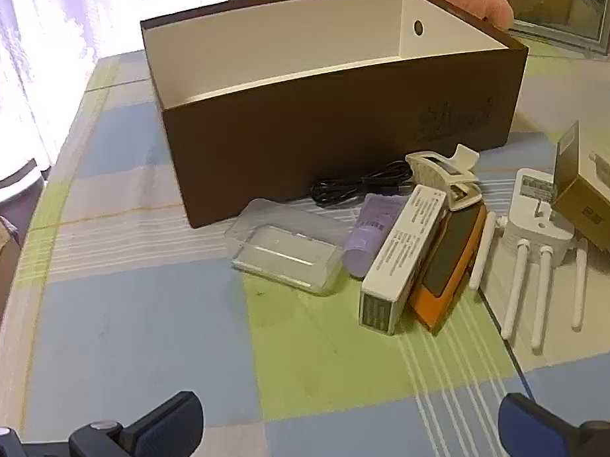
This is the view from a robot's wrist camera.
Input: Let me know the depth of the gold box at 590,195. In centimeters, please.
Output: Approx. 33.8 centimeters.
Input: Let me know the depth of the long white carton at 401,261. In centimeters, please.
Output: Approx. 34.2 centimeters.
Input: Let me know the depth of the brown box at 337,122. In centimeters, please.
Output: Approx. 39.7 centimeters.
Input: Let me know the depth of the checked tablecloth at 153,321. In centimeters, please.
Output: Approx. 34.6 centimeters.
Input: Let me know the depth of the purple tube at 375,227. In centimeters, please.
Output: Approx. 38.1 centimeters.
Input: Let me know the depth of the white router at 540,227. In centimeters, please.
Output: Approx. 37.4 centimeters.
